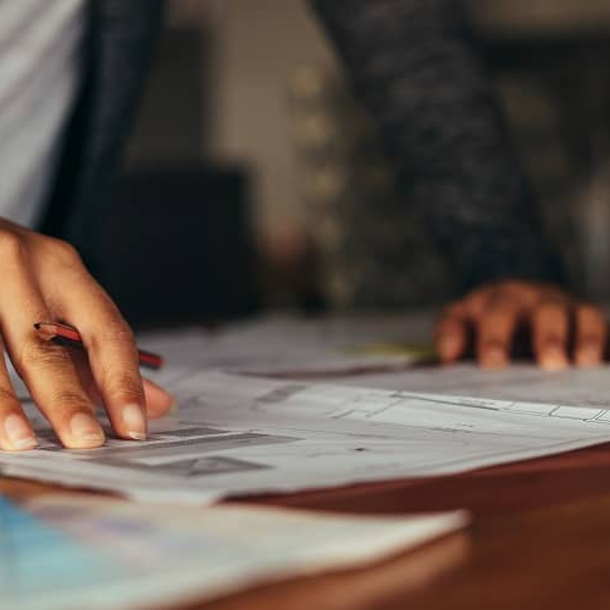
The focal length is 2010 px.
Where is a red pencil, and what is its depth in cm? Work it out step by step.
Location: (78, 342)
Edges: (35, 326), (161, 364)
Size in pixels = sqrt((161 - 35)^2 + (364 - 326)^2) = 132 px
Physical size: about 5.4 cm
Distance from the camera = focal length * physical size / size in pixels = 2010 * 5.4 / 132 = 82.2 cm
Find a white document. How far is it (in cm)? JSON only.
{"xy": [260, 442], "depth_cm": 78.6}
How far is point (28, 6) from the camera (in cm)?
140.4
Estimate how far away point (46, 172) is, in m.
1.474
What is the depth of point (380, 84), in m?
1.507
